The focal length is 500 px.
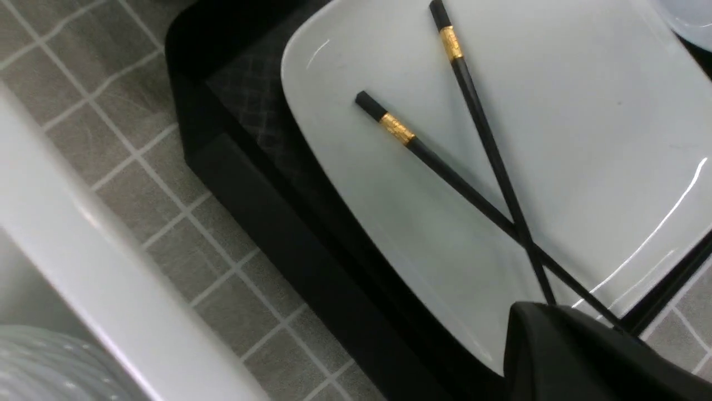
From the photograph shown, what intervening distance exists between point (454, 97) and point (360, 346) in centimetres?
15.4

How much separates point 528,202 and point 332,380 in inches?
6.06

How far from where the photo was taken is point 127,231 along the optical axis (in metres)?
0.14

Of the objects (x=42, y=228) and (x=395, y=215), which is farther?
(x=395, y=215)

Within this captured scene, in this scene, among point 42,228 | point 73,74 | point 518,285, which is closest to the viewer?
point 42,228

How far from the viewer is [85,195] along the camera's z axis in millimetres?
127

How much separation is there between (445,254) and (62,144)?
212 millimetres

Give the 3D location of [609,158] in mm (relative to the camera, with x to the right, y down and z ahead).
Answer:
(158, -30, 317)

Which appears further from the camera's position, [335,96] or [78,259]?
[335,96]

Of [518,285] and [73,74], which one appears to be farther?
[518,285]

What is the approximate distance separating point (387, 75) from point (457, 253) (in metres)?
0.11

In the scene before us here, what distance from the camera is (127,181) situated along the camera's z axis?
0.855ft

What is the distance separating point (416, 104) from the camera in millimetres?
296

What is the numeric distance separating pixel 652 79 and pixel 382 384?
0.849 feet

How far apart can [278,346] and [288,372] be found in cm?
1.5

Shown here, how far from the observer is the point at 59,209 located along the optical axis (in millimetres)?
122

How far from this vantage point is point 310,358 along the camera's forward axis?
0.27 m

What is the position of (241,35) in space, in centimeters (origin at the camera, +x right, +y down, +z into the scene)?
(-6.5, -9.5, 28.0)

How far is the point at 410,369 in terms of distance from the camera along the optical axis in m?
0.28

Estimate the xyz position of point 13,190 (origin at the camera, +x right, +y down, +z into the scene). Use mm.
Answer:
(-82, -4, 120)

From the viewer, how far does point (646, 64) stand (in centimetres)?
32.9

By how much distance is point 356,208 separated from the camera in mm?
282

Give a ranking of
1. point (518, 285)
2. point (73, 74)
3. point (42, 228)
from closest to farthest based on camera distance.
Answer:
point (42, 228) → point (73, 74) → point (518, 285)
